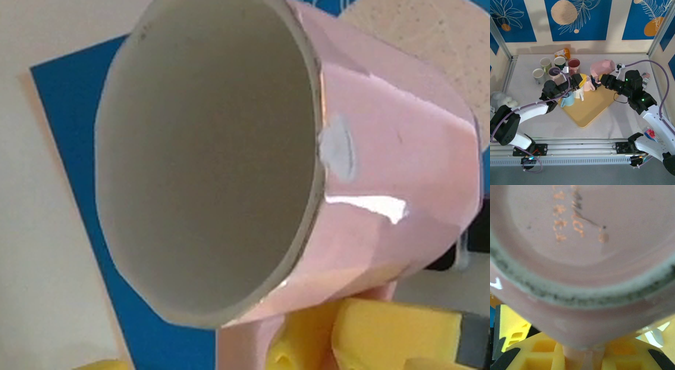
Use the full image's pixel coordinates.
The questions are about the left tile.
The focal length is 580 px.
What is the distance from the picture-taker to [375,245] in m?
0.16

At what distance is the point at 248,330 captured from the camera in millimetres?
156

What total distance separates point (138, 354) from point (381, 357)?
55.9 centimetres

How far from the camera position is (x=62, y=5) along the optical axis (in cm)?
67.6

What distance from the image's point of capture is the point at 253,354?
156mm

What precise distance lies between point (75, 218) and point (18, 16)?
245 mm

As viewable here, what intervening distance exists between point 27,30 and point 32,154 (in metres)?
0.14

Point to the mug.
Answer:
(375, 156)

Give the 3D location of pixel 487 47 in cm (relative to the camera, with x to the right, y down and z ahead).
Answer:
(29.5, -16.6, 68.7)

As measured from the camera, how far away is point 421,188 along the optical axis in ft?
0.53

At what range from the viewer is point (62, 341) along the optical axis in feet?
2.21

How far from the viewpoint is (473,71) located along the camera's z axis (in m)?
0.69

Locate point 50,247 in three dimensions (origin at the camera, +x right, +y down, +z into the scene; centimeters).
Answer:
(-22.4, 7.1, 67.3)

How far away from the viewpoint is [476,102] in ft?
2.25

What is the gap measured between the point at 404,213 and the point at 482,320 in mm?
77

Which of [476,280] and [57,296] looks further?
[57,296]
